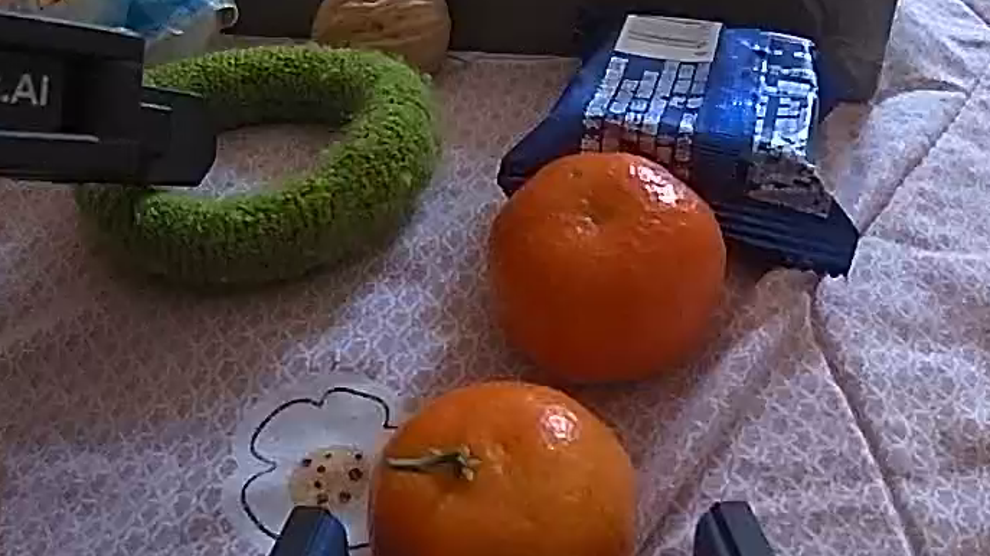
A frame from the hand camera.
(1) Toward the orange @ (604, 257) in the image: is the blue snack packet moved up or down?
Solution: down
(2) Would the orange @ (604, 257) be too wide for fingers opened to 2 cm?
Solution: Yes.
